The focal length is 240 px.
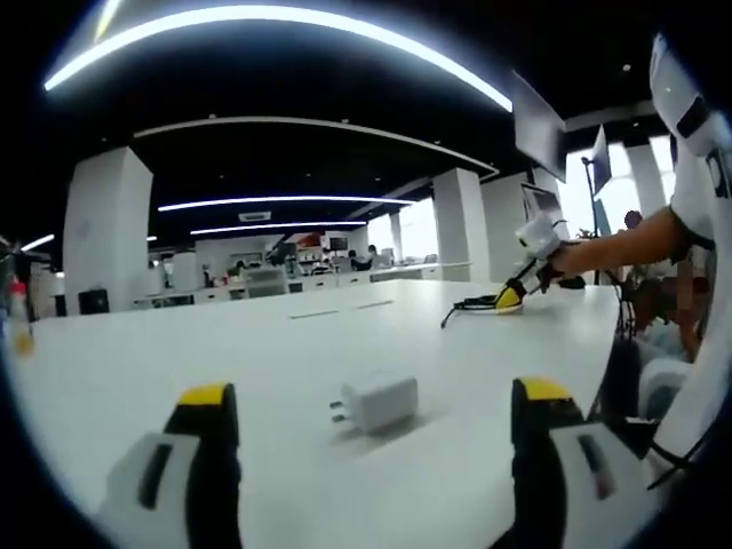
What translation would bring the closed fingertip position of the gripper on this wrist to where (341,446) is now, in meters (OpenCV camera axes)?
(-0.017, 0.068, 0.009)

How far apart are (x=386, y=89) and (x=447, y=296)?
2793 mm

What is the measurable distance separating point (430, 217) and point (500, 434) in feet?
19.95

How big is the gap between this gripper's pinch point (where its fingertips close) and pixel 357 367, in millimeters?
160

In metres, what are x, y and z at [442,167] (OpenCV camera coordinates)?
(1.577, -2.359, 4.756)

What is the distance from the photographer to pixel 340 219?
662.0cm

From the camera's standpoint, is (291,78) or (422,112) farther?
(422,112)

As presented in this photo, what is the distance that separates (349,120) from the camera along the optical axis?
2.76 meters

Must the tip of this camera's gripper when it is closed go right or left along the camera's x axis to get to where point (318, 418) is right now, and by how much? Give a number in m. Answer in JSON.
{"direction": "left", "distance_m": 0.040}

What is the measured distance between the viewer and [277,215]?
237.35 inches

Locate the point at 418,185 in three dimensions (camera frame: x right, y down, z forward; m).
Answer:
(1.178, -2.202, 5.595)

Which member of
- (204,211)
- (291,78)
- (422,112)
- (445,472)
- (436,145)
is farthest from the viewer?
(204,211)

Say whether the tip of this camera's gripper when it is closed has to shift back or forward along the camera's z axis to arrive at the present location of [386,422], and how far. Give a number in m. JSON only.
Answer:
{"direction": "forward", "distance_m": 0.025}

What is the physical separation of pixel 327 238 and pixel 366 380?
649.4 cm

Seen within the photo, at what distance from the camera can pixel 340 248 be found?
20.532 feet

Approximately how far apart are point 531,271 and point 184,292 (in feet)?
9.21

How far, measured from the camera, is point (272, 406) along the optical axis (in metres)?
0.18

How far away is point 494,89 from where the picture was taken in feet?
5.84

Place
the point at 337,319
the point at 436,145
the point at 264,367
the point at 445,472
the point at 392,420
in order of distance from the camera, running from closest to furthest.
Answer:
the point at 445,472 → the point at 392,420 → the point at 264,367 → the point at 337,319 → the point at 436,145

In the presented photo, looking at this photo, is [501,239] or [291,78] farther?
[501,239]

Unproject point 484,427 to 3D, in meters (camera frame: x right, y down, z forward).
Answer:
(0.082, 0.110, 0.132)

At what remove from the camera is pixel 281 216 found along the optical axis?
6146 mm

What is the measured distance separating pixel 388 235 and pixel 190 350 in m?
6.28

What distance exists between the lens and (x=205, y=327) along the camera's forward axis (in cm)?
49.6

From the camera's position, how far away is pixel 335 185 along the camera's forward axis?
17.094ft

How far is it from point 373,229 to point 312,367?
638.9 centimetres
